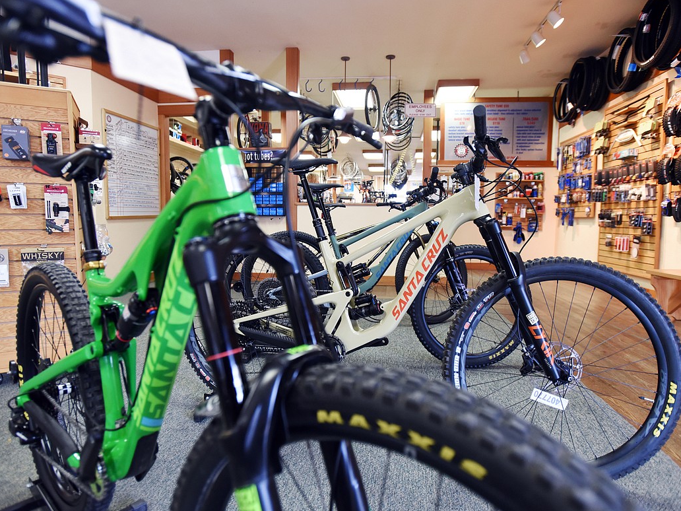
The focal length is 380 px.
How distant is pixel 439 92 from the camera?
5.60m

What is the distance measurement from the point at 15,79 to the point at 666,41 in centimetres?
494

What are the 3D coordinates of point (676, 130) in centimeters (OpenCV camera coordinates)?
(287, -107, 323)

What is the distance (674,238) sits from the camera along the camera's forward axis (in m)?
3.49

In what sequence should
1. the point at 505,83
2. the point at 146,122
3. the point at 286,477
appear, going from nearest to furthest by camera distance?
the point at 286,477, the point at 146,122, the point at 505,83

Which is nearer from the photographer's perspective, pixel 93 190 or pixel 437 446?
pixel 437 446

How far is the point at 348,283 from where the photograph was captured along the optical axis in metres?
1.95

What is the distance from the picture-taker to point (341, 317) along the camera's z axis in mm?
1811

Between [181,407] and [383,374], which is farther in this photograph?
[181,407]

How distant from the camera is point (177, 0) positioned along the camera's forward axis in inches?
140

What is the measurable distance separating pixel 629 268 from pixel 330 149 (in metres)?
3.66

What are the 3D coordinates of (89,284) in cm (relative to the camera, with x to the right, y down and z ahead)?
(-57, 7, 88)

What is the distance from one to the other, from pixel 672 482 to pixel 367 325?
5.58 ft

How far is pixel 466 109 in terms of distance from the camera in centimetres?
566

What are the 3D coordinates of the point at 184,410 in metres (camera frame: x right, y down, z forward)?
(-0.66, 0.66, 1.62)

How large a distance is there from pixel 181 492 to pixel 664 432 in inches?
48.2

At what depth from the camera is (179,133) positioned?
5.49 m

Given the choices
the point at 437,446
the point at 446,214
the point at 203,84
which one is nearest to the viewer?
the point at 437,446

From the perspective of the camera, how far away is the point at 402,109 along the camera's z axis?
5.36m

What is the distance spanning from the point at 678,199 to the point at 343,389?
4.14 metres

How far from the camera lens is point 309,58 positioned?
479 centimetres

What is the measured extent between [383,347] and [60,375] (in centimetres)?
180
